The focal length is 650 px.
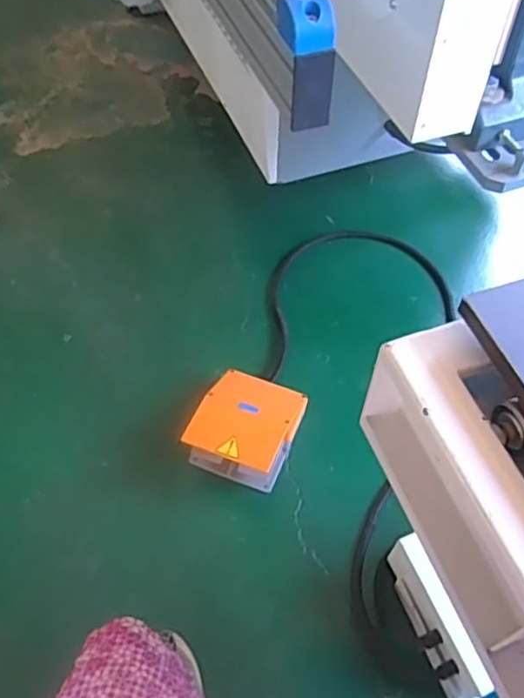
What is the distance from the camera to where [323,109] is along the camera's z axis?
2.089 ft

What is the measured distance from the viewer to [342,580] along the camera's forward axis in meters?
1.181

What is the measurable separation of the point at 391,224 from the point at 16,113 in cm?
112.6

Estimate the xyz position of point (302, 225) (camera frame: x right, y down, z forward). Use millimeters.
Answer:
(104, -315, 1664)

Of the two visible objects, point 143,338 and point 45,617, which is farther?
point 143,338

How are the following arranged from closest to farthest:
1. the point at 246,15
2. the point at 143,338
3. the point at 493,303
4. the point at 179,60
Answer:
the point at 493,303, the point at 246,15, the point at 143,338, the point at 179,60

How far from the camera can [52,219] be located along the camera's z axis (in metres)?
1.681

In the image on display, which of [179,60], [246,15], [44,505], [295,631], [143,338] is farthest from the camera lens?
[179,60]

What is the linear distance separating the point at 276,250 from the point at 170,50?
96.2cm

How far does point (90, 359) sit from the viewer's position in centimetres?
145.3

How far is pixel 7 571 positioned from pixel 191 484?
36.1 centimetres

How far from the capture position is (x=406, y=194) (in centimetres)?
182.4

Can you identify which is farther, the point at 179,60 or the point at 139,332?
the point at 179,60

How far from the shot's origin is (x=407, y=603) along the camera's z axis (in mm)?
1141

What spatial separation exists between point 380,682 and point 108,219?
121.4 centimetres

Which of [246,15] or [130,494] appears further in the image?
[130,494]

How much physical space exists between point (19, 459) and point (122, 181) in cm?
79.3

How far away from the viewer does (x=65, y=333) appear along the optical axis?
1.484m

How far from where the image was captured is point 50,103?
1.959m

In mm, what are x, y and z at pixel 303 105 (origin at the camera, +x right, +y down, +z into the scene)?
(40, -234, 626)

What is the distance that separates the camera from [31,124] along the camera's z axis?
1890mm

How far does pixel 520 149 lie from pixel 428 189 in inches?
32.93

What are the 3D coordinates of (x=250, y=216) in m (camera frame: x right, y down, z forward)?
(-0.029, -0.340, 1.677)
